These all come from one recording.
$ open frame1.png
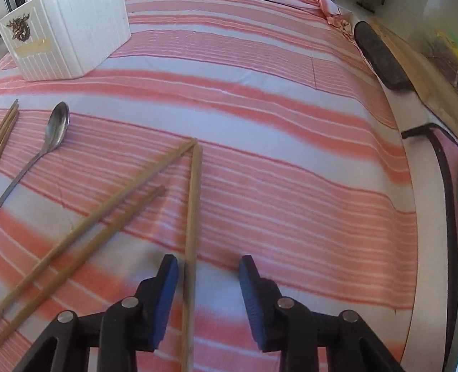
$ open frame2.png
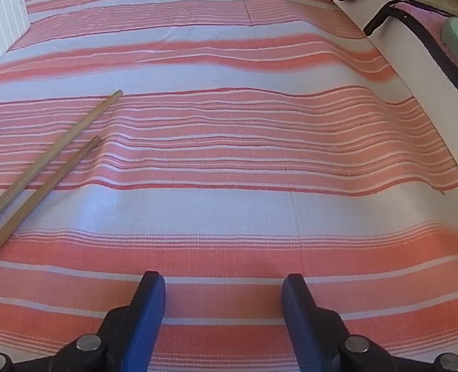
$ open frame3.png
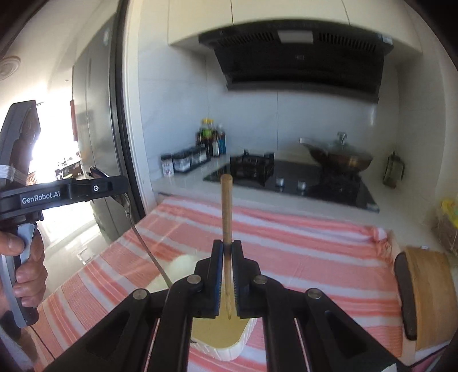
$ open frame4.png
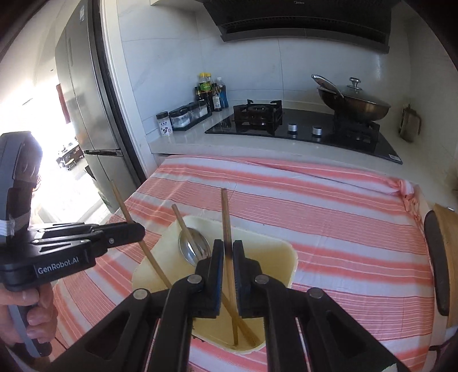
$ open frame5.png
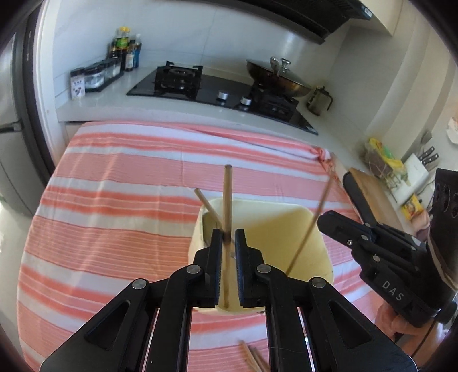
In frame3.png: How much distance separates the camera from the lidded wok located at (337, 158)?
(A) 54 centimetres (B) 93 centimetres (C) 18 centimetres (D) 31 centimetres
A
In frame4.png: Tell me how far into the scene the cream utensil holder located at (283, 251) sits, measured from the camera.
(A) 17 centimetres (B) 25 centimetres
A
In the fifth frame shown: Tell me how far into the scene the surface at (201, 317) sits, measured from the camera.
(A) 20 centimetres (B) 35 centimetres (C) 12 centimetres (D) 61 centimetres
A
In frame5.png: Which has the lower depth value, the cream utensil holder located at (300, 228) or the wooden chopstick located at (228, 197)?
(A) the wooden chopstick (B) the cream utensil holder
A
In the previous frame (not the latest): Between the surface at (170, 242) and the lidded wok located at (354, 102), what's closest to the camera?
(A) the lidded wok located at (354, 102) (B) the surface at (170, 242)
B
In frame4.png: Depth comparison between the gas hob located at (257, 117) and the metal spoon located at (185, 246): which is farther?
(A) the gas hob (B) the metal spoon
A
